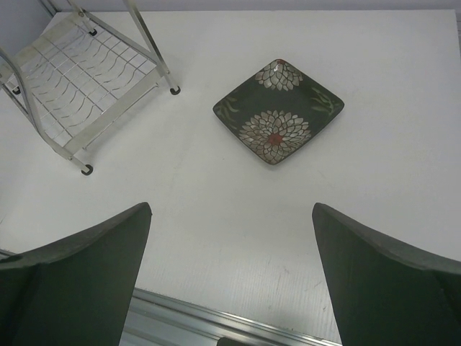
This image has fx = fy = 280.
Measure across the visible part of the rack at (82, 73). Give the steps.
Physical size ~ 25.2 cm
Edges: (30, 122), (148, 29)
Size in the image = sqrt((148 - 30)**2 + (122 - 29)**2) = 150 px
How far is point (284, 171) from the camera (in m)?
0.510
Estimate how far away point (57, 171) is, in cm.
60.5
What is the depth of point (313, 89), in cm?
55.5
